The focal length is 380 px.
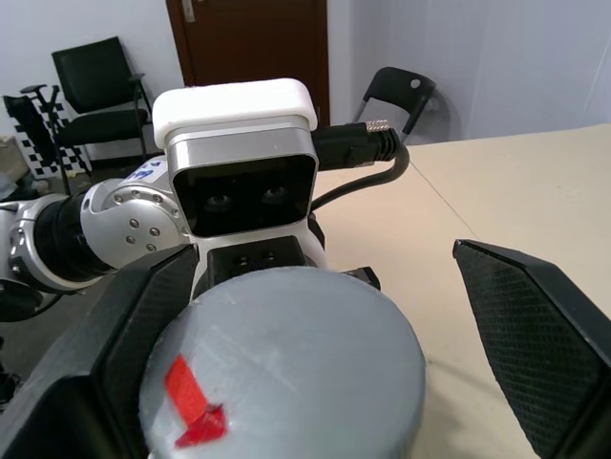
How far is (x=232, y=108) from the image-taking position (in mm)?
104

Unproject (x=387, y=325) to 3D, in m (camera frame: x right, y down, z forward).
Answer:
(0.017, 0.019, 0.072)

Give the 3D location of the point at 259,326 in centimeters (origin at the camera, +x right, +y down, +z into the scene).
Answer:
(-0.8, 1.8, 7.0)

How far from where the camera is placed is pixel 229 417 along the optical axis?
0.202 ft

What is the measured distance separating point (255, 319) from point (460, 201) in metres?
0.471

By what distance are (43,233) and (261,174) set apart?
18.7 cm

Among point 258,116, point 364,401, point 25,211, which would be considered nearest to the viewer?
point 364,401

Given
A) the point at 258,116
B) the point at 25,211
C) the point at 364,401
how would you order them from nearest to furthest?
1. the point at 364,401
2. the point at 258,116
3. the point at 25,211

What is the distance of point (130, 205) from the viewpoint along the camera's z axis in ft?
0.669

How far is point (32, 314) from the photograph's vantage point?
25.2 centimetres

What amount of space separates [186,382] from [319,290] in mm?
30

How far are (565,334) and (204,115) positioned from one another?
0.311 feet

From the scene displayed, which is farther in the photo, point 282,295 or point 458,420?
point 458,420

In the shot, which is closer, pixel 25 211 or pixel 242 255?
pixel 242 255

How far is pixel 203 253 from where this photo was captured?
134 millimetres

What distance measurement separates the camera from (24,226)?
0.230m

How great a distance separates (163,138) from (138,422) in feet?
0.246

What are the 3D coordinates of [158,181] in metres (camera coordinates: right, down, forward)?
(-0.077, -0.026, 0.206)

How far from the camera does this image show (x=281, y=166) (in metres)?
0.109

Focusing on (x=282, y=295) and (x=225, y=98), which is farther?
(x=225, y=98)

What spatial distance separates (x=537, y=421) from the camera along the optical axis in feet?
0.223

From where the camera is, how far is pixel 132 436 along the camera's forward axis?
5.9 cm
